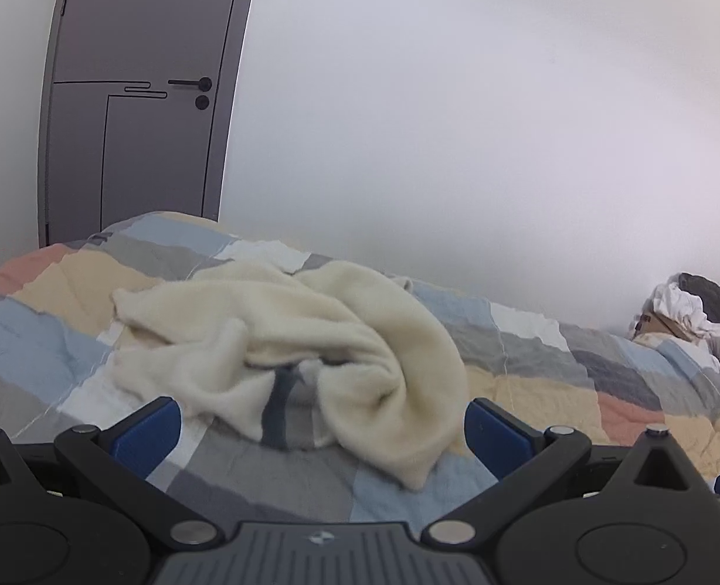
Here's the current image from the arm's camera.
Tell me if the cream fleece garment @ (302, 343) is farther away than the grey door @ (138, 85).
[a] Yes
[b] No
b
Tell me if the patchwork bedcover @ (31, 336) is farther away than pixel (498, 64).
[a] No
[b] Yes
a
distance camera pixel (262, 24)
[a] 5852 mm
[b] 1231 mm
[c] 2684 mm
b
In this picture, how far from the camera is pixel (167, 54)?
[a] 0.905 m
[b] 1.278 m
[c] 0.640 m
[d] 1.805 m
b
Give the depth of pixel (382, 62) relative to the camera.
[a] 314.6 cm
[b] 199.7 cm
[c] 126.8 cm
c
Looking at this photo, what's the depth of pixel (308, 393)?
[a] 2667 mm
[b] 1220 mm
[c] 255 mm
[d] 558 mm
d
